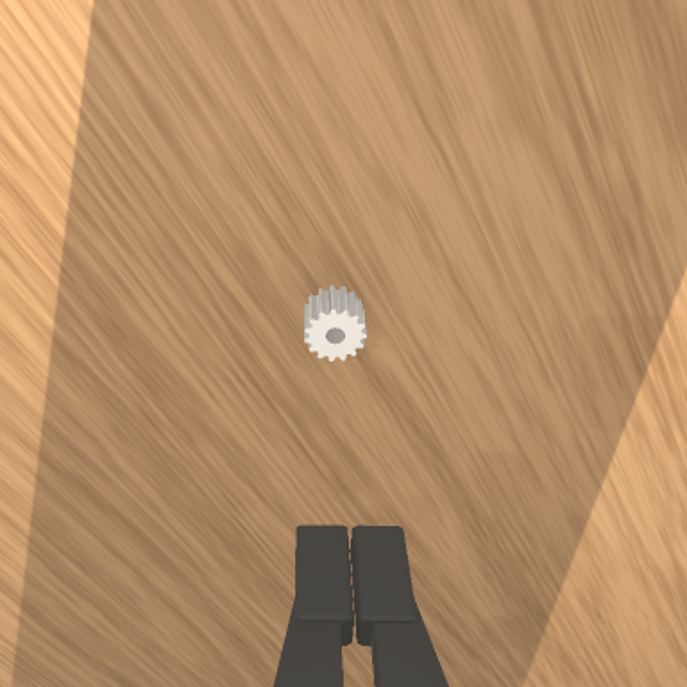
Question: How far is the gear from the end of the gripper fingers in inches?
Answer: approximately 4.7in

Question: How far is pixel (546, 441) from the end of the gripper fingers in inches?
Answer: approximately 7.3in

